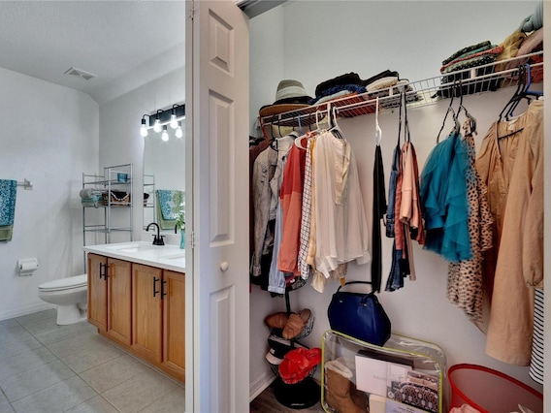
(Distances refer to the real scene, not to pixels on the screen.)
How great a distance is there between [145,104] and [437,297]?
10.2 ft

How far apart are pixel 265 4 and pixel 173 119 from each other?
155cm

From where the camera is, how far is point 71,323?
8.71ft

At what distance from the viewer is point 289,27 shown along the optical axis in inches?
77.8

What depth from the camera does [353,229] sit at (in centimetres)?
133

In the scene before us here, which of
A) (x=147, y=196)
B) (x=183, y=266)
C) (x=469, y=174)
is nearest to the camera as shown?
(x=469, y=174)

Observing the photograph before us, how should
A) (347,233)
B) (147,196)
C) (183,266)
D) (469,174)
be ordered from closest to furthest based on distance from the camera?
(469,174)
(347,233)
(183,266)
(147,196)

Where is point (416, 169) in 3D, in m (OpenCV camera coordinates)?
(0.66, -0.17, 1.19)

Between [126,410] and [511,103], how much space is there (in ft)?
8.72

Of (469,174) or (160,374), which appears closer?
(469,174)

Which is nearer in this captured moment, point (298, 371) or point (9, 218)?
point (298, 371)

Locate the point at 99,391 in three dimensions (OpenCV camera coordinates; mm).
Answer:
(-1159, 1218, 1700)

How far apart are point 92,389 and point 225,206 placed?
166 cm

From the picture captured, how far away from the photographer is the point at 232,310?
4.03 ft

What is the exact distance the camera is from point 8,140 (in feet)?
9.40

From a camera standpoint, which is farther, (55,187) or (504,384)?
(55,187)

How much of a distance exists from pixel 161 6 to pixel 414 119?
2026 mm

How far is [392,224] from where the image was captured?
1.17 m

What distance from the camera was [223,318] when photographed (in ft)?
3.87

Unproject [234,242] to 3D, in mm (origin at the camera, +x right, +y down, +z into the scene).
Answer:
(-195, 173, 1223)

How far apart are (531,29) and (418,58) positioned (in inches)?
20.7

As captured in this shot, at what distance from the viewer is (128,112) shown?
2.97 meters

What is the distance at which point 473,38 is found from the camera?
1368mm
